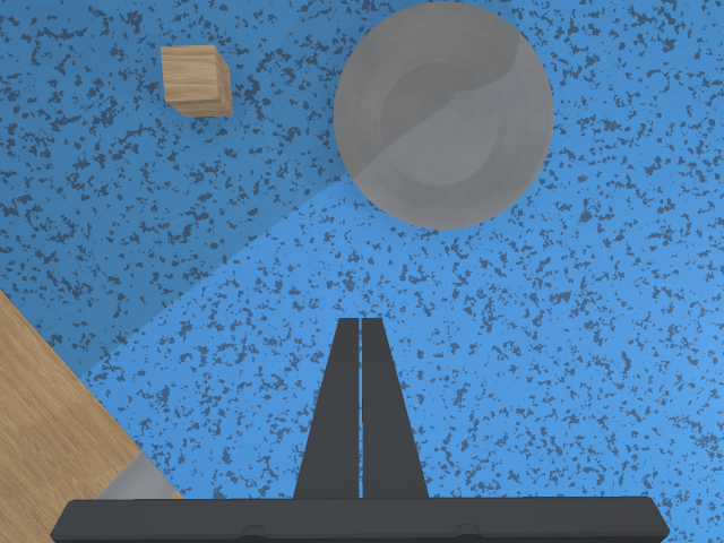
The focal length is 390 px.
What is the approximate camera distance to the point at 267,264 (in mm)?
340

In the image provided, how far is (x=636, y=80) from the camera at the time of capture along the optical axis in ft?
1.119

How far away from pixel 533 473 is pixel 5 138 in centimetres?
54.0

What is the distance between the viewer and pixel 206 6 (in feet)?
1.057

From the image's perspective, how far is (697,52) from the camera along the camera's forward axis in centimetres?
34.2

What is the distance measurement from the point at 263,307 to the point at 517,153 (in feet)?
0.826

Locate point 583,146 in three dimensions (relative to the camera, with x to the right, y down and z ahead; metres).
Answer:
(0.192, -0.109, 0.344)

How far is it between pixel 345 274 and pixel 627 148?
10.61 inches

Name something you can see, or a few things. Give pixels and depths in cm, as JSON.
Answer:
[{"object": "block", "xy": [197, 80], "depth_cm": 29.0}, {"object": "plate", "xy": [444, 115], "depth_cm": 33.3}]

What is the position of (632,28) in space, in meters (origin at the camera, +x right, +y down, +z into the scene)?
(0.232, -0.207, 0.338)

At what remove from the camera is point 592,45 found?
0.337 meters

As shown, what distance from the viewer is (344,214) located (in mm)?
340

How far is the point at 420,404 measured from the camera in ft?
1.165

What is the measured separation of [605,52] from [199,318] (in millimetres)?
417

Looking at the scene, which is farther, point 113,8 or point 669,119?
point 669,119

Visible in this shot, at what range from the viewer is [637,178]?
348 millimetres
